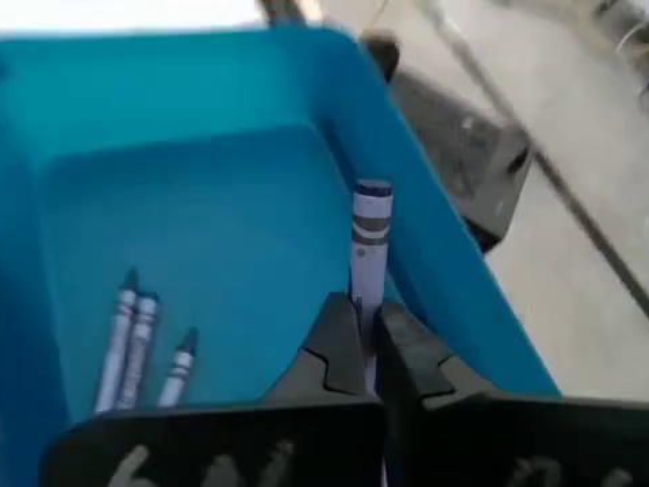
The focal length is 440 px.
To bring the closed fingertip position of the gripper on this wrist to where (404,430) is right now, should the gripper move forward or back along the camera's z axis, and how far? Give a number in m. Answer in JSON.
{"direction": "back", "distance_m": 0.038}

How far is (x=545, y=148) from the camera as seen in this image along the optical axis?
1816 mm

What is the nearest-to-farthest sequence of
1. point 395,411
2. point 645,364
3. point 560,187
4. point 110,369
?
point 395,411
point 110,369
point 645,364
point 560,187

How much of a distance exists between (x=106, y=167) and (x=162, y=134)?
0.139 ft

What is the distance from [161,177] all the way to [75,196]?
0.049m

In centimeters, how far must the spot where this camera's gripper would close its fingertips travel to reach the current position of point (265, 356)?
13.4

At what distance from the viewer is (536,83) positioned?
2088 millimetres

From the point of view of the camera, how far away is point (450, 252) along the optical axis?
0.759ft

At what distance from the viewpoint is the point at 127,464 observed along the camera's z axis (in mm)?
37

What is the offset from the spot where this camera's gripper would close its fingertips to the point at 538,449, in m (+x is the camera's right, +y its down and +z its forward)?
(0.009, -0.001, -0.071)

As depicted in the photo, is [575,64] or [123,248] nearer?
[123,248]

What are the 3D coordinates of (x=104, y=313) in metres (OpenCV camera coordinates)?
(-0.110, 0.035, 0.219)

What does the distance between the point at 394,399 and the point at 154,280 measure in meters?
0.191

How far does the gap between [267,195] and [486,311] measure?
0.483ft

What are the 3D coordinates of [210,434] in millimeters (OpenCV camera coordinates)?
(-9, 16, 36)

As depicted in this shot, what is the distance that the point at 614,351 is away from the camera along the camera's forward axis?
1304 millimetres

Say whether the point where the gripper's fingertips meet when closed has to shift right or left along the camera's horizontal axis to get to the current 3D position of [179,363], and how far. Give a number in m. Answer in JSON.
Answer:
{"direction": "left", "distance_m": 0.080}

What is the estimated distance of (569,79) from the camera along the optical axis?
2.178 metres

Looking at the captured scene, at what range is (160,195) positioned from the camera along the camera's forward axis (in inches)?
10.44

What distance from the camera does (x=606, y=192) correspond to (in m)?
1.745

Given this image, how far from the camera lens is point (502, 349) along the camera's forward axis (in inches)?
8.27

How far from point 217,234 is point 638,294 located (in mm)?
1674

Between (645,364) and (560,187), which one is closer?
(645,364)

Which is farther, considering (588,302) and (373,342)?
(588,302)

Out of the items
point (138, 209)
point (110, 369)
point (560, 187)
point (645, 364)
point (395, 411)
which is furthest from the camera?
point (560, 187)

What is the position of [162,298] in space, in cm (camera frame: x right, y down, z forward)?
(-8.6, 2.9, 23.3)

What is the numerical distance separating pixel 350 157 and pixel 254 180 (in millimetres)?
68
